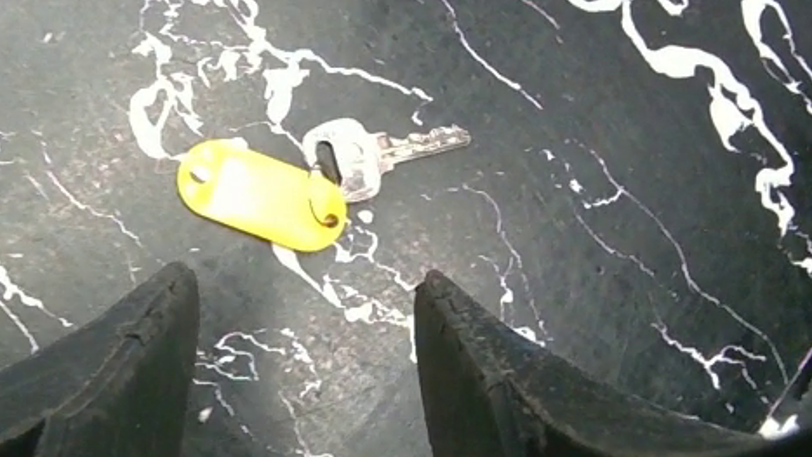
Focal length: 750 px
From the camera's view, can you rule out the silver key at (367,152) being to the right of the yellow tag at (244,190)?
No
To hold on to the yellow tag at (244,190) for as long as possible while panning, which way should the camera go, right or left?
Left
